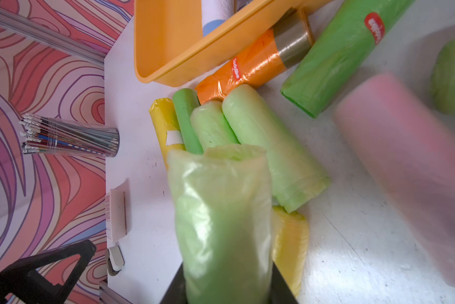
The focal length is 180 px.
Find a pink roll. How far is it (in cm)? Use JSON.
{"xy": [433, 179], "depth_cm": 11.0}
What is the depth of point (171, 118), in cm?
30.5
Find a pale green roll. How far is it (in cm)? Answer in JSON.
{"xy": [300, 180], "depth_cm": 15.7}
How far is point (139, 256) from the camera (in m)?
0.421
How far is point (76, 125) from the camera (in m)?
0.458
